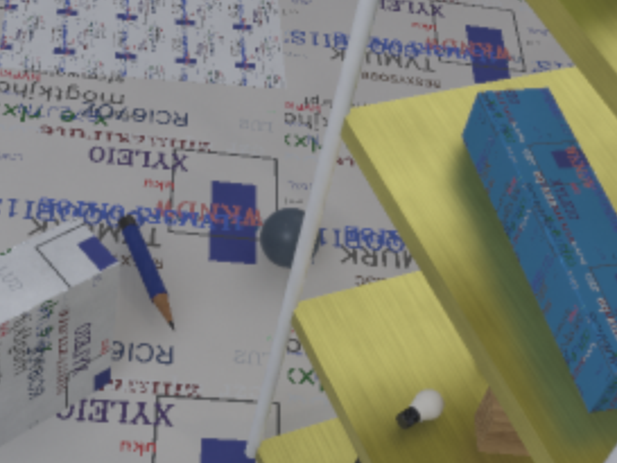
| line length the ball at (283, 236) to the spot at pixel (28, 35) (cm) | 39.0 |
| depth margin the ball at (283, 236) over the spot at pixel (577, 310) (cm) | 50.0 |
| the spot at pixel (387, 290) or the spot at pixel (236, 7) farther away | spot at pixel (236, 7) |
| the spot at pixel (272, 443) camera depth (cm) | 99.8 |
